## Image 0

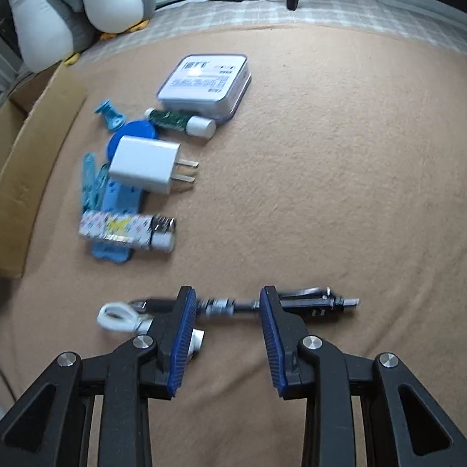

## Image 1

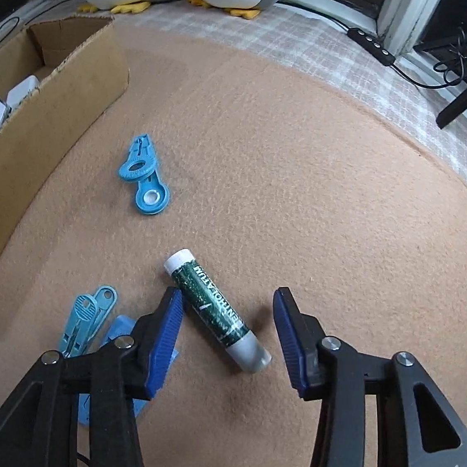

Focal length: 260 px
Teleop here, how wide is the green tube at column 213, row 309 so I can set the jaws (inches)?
0.6 inches

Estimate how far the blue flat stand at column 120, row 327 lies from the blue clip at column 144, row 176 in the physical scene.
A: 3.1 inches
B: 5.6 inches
A

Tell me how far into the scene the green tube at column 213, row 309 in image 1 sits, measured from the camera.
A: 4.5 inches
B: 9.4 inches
A

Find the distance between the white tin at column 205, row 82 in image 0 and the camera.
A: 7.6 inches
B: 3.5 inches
A

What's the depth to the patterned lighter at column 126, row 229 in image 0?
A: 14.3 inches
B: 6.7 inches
B

